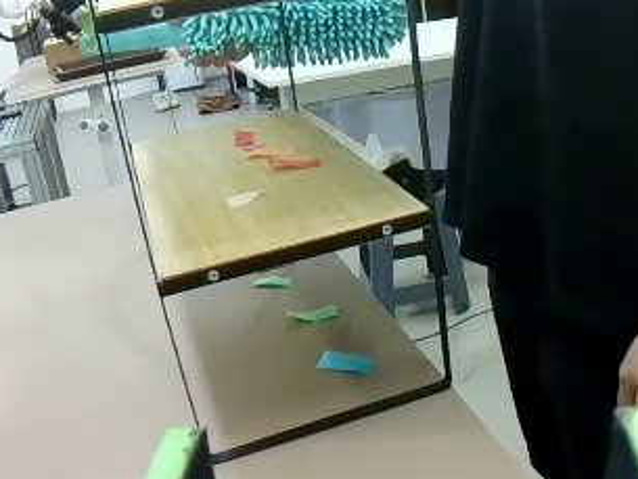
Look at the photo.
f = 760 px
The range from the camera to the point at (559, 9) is 60.6 cm.
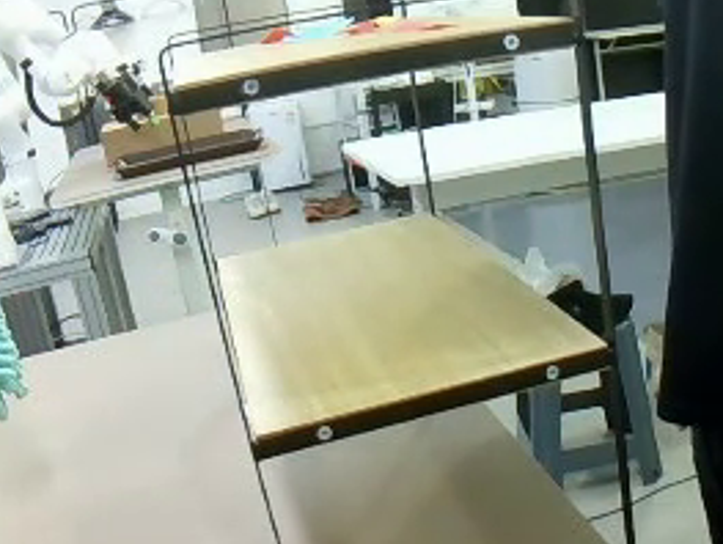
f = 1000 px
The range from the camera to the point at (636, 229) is 378.4 cm.
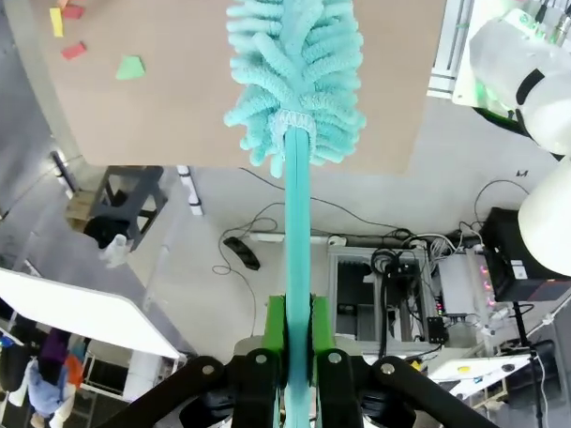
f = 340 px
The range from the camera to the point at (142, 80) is 45.8 cm.
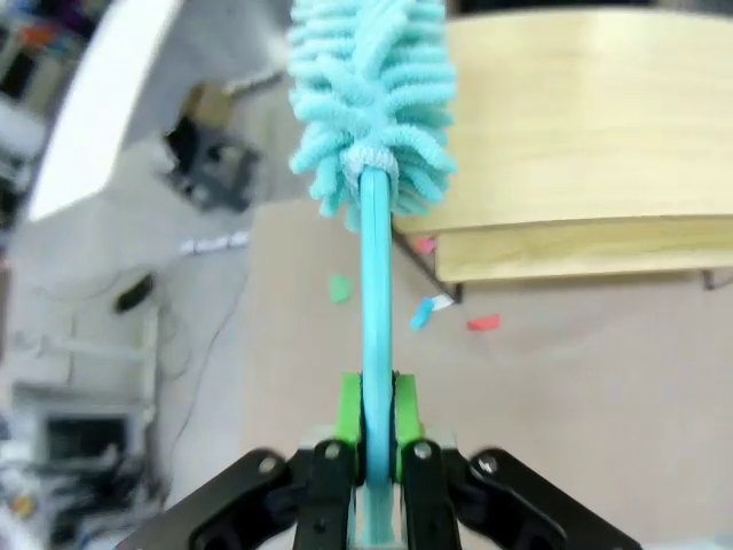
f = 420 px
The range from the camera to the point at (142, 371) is 191.1 cm.
